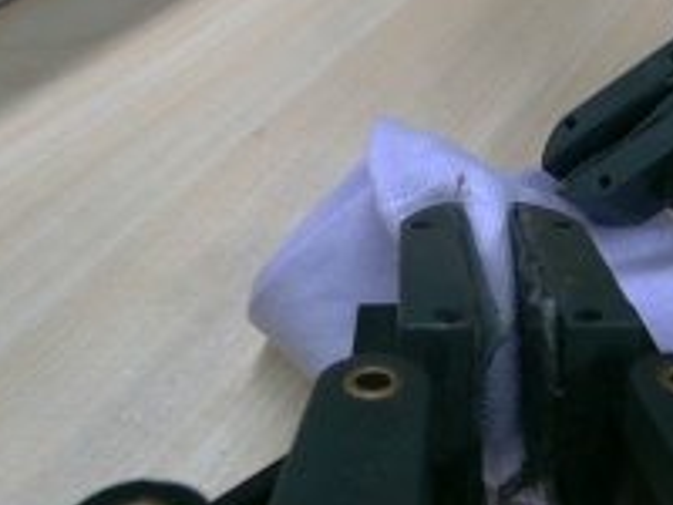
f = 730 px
1. Need to know the nearer one: point x=412, y=213 or point x=476, y=382.
point x=476, y=382
2. Compare the depth of point x=230, y=106 and point x=644, y=176; which is closer to the camera?
point x=644, y=176
3. Not the pixel distance, the real one: how far is point x=280, y=45 from point x=476, y=382? Round it.
15 cm
4. Which one is more distant from the lens: point x=291, y=102 or point x=237, y=355?
point x=291, y=102
5. Tell me the distance from the camera to point x=280, y=45. Round it.
21 cm
